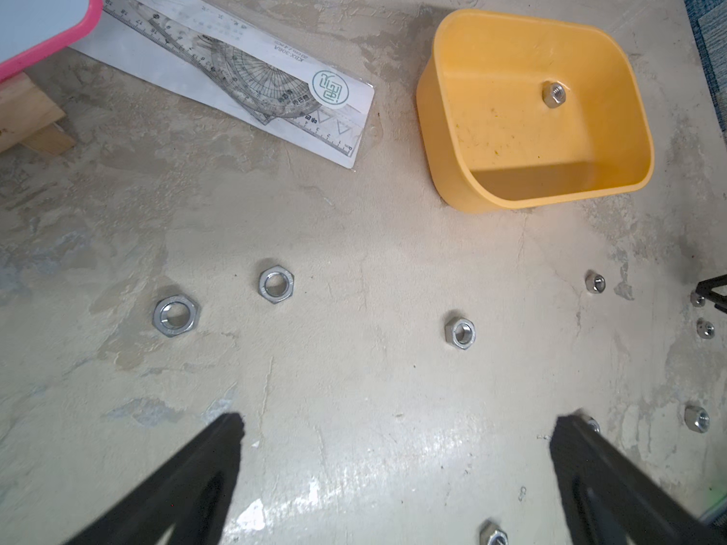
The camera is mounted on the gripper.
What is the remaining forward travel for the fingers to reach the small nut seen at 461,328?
166 mm
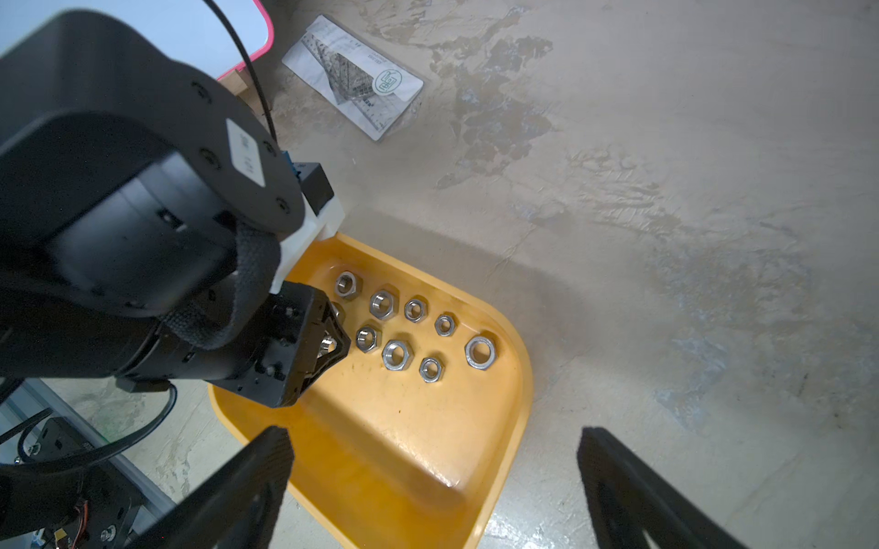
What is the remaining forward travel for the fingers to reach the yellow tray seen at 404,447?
108 mm
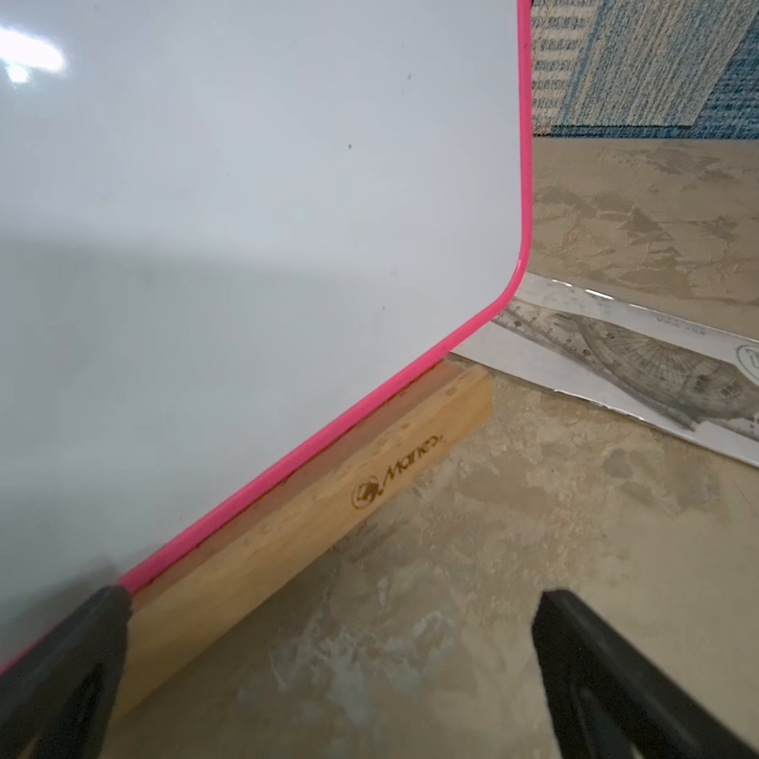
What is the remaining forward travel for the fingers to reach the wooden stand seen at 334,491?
26 mm
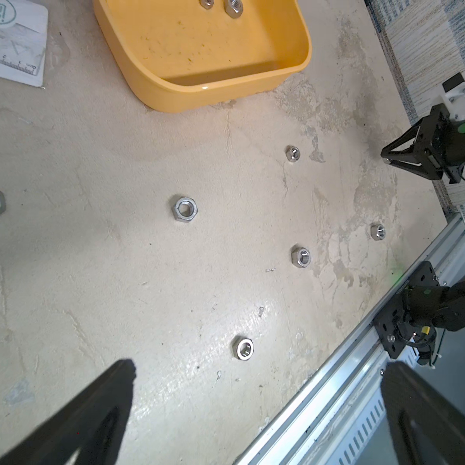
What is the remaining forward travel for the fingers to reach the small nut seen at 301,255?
241 mm
